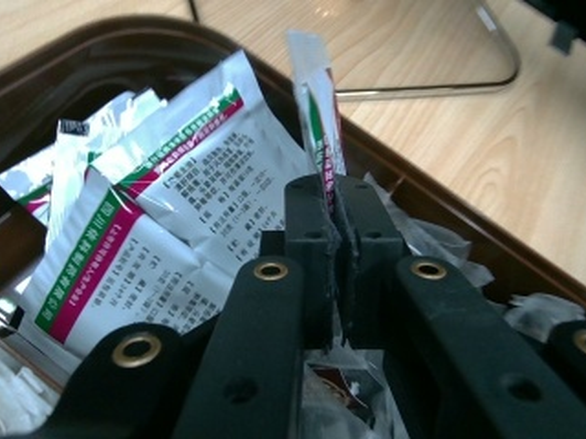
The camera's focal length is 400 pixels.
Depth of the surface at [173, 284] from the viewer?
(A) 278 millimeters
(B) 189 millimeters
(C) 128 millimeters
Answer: C
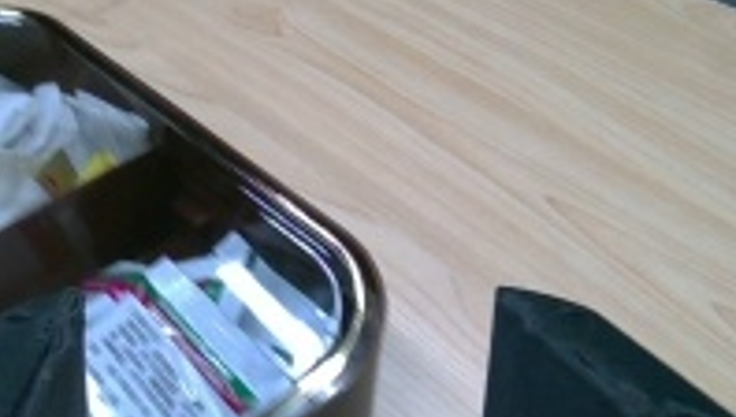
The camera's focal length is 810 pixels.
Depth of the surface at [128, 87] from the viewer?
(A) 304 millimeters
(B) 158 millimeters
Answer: A
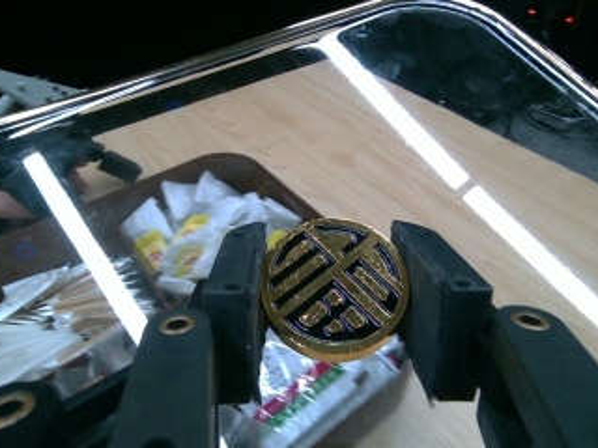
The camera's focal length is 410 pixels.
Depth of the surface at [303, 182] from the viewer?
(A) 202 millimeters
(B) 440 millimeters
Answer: B
